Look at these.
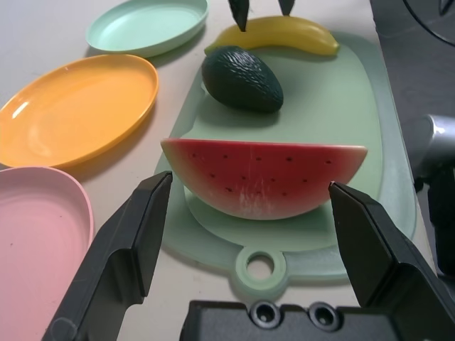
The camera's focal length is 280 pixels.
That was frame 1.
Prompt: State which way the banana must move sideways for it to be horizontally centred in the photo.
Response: left

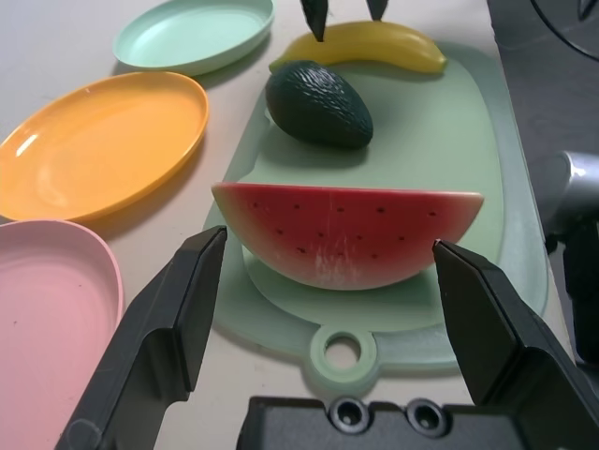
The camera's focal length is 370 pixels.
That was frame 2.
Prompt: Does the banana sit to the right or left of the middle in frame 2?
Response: right

